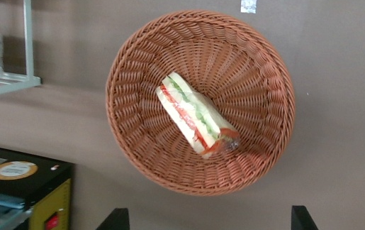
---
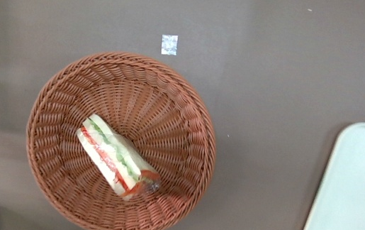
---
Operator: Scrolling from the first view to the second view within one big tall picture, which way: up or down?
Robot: up
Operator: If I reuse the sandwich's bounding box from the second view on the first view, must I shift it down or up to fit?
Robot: up
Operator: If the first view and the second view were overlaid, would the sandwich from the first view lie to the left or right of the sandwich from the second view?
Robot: right
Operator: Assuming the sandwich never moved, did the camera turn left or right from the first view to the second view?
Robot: right
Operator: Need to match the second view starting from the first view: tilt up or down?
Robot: up
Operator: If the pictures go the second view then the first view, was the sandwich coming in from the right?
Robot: no
